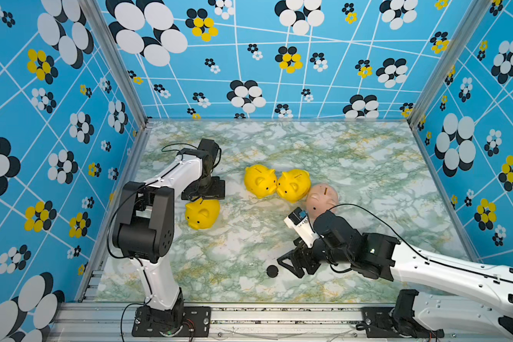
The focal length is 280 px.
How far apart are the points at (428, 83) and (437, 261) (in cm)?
82.4
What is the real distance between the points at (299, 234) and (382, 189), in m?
0.477
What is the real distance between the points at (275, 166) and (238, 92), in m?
0.344
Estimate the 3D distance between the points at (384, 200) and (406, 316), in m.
0.414
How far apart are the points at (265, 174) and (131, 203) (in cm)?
49.9
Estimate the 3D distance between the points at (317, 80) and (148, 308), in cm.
92.1
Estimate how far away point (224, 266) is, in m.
0.850
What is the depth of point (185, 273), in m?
0.838
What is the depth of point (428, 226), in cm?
92.7
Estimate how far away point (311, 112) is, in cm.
124.4
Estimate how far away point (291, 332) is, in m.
0.741
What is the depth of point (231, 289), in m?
0.810
